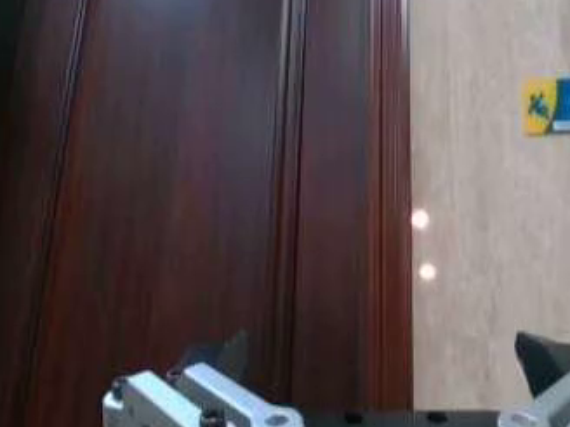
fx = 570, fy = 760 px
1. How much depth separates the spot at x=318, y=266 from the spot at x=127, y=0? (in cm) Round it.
20 cm
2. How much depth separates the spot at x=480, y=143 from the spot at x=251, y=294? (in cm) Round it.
14 cm
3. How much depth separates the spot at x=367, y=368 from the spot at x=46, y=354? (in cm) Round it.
24 cm
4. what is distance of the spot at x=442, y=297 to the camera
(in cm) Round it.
69 cm
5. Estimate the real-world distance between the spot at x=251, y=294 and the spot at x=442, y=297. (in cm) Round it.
30 cm
